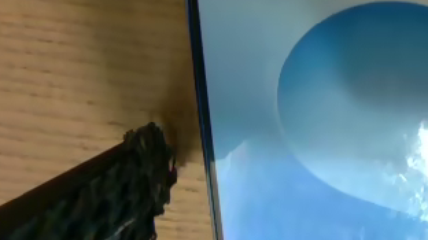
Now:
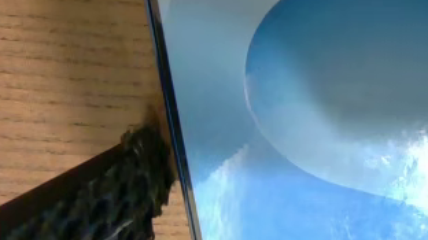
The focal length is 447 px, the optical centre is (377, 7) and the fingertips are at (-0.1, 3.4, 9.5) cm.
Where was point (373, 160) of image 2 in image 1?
[392, 177]
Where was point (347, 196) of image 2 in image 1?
[363, 209]
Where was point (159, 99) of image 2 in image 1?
[189, 104]
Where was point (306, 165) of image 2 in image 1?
[326, 174]
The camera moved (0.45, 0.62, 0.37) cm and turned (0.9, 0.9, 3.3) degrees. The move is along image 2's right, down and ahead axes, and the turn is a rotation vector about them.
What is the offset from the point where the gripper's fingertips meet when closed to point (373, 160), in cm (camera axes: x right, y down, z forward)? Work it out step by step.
Match in image 1: (392, 177)
Lens distortion: small
Corrected for the turn = (392, 177) rotated by (-0.9, -0.9, -3.3) degrees = (395, 184)
Shift in y = 184 − 160 = 24 px
Pixels from centre = 184 − 7 = 177 px
Depth = (focal length × move down − pixels from centre × move ahead) / shift = (447 × 0.62 − 177 × 0.37) / 24 = (277.14 − 65.49) / 24 = 211.65 / 24 = 8.8 cm
Right of the camera = (x − centre x) × depth / focal length = (373 − 377) × 8.8 / 447 = -0.1 cm
Down from the camera = (y − centre y) × depth / focal length = (160 − 7) × 8.8 / 447 = 3.0 cm
From the fingertips = (right, down, depth) − fingertips = (-0.1, 3.0, 8.8) − (-0.1, 3.4, 9.5) = (0.0, -0.4, -0.7) cm
Would the fingertips close on that exact spot? yes
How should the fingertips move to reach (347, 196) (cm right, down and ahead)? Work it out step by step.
Match in image 1: (363, 209)
Lens distortion: small
Corrected for the turn = (363, 209) rotated by (-0.9, -0.9, -3.3) degrees = (368, 218)
Shift in y = 218 − 196 = 22 px
Pixels from centre = 218 − 7 = 211 px
Depth = (focal length × move down − pixels from centre × move ahead) / shift = (447 × 0.62 − 211 × 0.37) / 22 = (277.14 − 78.07) / 22 = 199.07 / 22 = 9.0 cm
Right of the camera = (x − centre x) × depth / focal length = (347 − 377) × 9.0 / 447 = -0.6 cm
Down from the camera = (y − centre y) × depth / focal length = (196 − 7) × 9.0 / 447 = 3.8 cm
From the fingertips = (right, down, depth) − fingertips = (-0.6, 3.8, 9.0) − (-0.1, 3.4, 9.5) = (-0.5, 0.4, -0.5) cm
Would the fingertips close on that exact spot? yes
